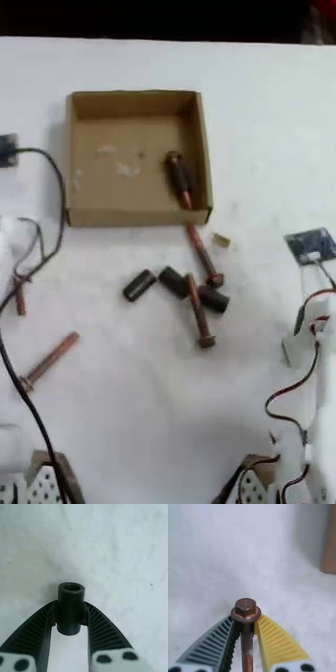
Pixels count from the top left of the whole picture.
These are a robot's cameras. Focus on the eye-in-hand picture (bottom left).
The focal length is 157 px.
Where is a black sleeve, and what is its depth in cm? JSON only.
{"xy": [71, 594], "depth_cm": 11.7}
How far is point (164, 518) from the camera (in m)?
0.128
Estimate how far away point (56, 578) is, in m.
0.144
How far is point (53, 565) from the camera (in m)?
0.140
